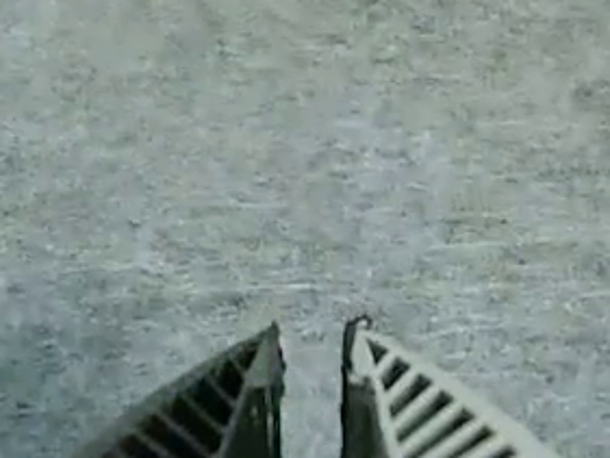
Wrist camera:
Given the spot at pixel 100,424 and the spot at pixel 344,64, the farther one from the lens is the spot at pixel 344,64.
The spot at pixel 287,20 is more remote from the camera than the spot at pixel 459,226 by 1.8 in.
The spot at pixel 70,291 has a depth from the camera of 9.2 in.
The estimated depth of the spot at pixel 135,207 from the camera is 9.8 in.
